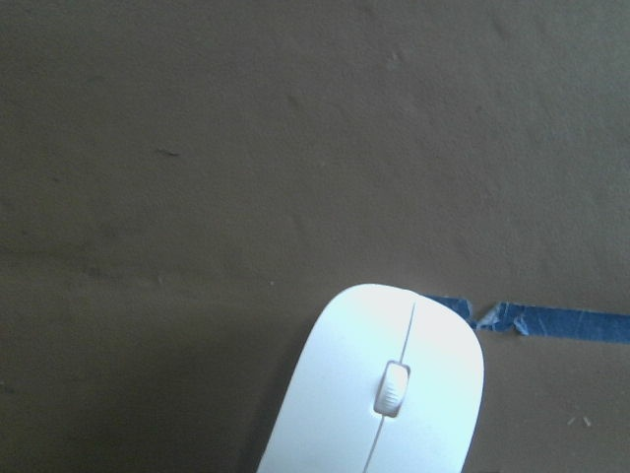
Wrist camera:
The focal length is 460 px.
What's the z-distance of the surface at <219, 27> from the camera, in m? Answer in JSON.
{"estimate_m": 0.142}
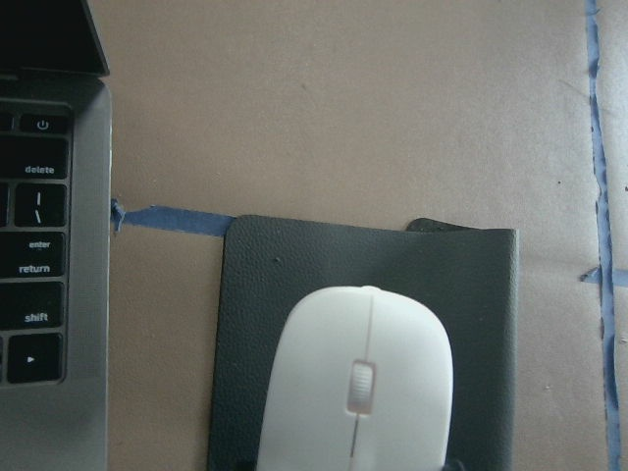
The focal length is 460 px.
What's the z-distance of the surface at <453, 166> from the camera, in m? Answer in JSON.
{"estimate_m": 0.248}
